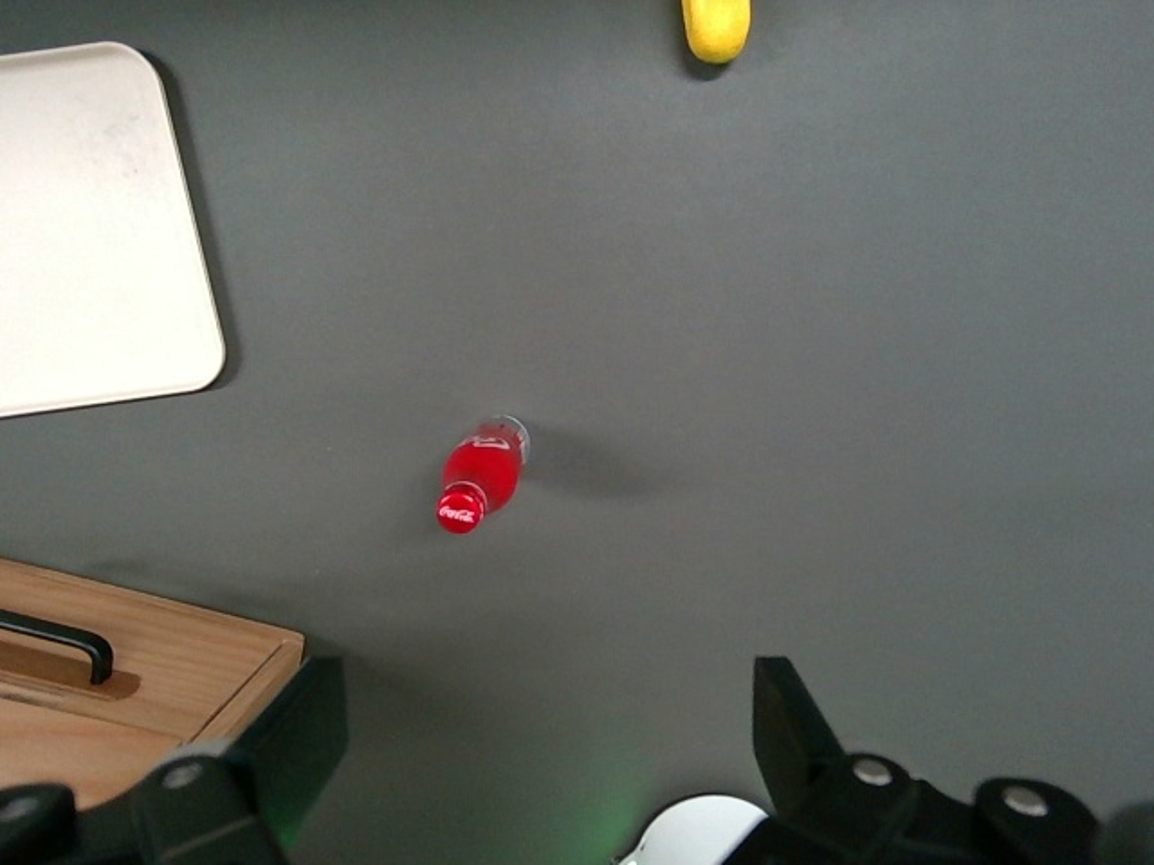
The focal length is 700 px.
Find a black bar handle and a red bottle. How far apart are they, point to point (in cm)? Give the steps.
Black bar handle: at (85, 640), depth ≈ 50.4 cm
Red bottle: at (482, 469), depth ≈ 48.6 cm
Gap across the image ≈ 32.0 cm
Depth gap = 50.4 - 48.6 = 1.8 cm
Straight-line distance = √(gap across the image² + depth gap²) = √(32.0² + 1.8²) = 32.1 cm
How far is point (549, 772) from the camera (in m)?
0.68
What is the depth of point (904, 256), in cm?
58.6
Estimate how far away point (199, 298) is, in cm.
58.0
